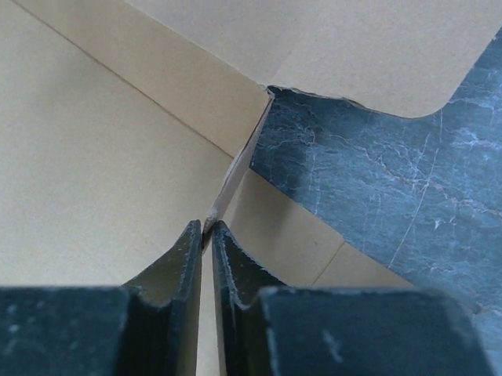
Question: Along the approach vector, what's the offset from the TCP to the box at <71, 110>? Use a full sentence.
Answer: The forward offset of the box at <71, 110> from the gripper's fingertips along the tool axis is 8.7 cm.

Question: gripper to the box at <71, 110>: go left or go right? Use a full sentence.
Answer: Aligning the TCP with the box at <71, 110> requires a shift to the left.

